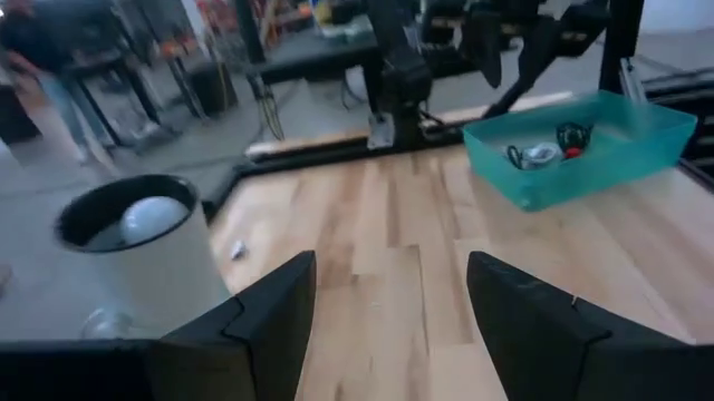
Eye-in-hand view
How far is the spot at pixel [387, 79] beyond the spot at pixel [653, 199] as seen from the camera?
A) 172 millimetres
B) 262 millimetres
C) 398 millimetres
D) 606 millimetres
A) 172 millimetres
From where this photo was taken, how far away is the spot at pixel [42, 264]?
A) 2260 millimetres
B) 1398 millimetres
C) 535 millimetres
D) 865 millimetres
A) 2260 millimetres
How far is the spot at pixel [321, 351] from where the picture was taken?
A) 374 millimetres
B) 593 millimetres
A) 374 millimetres
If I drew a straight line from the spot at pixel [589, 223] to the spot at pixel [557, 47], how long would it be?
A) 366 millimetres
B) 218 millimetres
B) 218 millimetres
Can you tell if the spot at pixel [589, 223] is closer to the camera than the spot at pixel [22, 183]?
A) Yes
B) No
A) Yes
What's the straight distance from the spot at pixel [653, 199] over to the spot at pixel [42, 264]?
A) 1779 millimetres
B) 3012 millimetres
B) 3012 millimetres
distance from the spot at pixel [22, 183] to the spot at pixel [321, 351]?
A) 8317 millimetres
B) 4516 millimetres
B) 4516 millimetres
